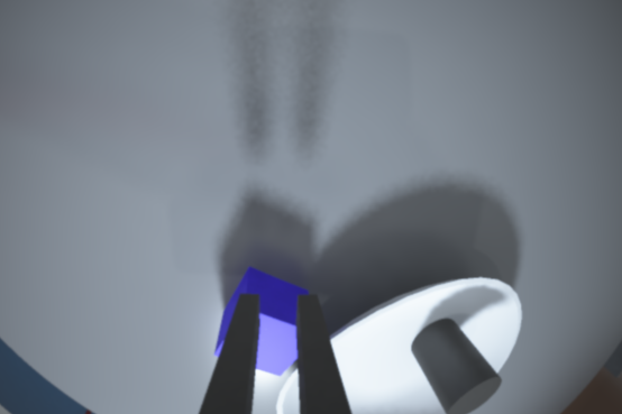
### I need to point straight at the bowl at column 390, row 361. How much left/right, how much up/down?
7.5 cm to the right and 9.1 cm down.

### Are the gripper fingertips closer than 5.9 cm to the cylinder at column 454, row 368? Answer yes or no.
No.

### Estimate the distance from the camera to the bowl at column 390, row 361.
Approximately 15.1 cm.

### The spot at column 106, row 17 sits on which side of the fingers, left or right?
Left.

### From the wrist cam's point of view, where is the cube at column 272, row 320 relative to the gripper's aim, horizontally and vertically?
0.3 cm to the left and 1.5 cm down.

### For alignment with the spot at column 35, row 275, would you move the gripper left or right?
Left.

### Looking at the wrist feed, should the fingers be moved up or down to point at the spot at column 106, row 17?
Up.

